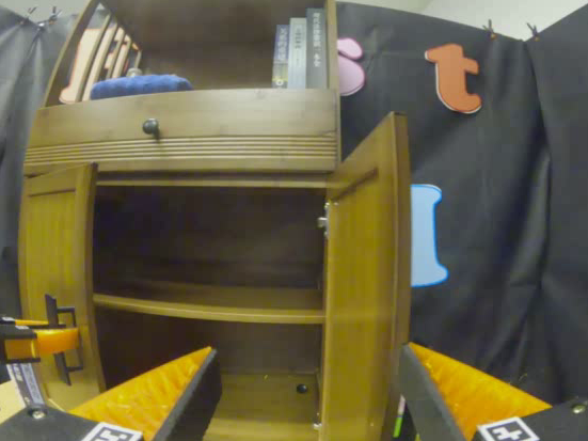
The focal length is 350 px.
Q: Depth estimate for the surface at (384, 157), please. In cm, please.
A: 22.9
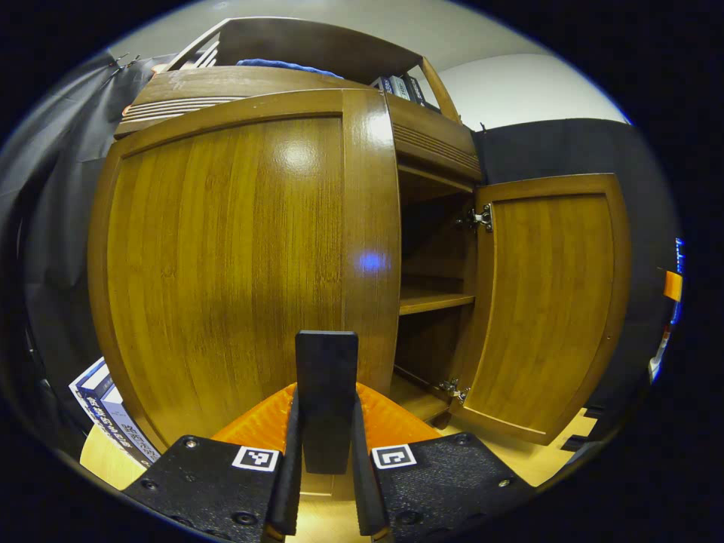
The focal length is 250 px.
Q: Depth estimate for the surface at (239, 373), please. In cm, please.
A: 11.4
